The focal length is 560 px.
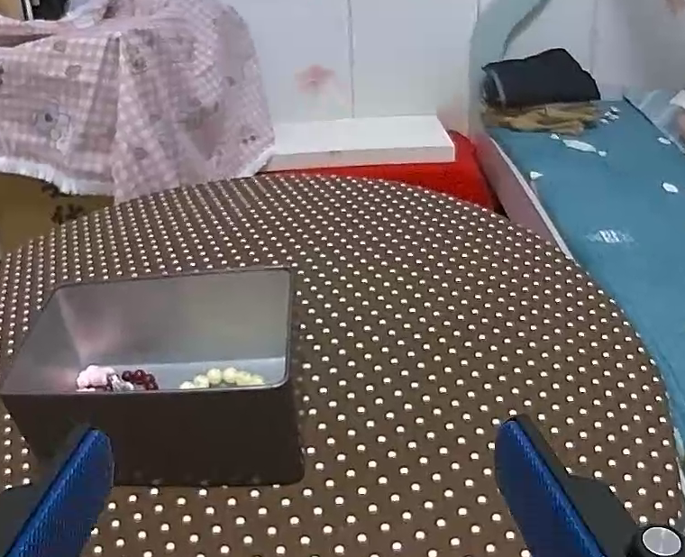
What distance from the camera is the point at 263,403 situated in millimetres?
231

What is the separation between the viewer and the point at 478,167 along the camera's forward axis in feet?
5.051

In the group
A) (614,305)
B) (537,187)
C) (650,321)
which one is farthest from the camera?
(537,187)

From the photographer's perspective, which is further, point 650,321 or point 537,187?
point 537,187

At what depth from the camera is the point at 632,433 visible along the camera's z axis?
0.272 meters

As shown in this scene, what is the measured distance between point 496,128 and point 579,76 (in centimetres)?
29.6

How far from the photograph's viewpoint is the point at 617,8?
59.03 inches

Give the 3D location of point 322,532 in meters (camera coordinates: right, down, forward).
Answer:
(-0.008, 0.117, 0.239)

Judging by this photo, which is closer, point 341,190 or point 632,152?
point 341,190

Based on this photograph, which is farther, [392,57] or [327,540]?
[392,57]

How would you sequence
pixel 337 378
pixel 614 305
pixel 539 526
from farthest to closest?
pixel 614 305 > pixel 337 378 > pixel 539 526

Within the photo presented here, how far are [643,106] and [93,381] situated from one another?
1.814m

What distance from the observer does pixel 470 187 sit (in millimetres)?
1502

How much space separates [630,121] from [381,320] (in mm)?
1558

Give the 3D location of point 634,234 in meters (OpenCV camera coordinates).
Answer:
(0.584, -0.088, 1.005)

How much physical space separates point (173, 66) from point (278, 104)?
2.149 ft

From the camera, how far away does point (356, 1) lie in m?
1.548

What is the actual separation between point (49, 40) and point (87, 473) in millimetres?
1100

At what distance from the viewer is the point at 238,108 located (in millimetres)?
1443

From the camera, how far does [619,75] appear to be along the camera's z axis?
1621 millimetres

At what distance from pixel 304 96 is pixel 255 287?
1517 mm

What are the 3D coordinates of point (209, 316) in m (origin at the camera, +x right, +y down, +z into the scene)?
(-0.077, 0.022, 0.320)

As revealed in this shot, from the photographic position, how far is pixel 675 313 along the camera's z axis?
799mm
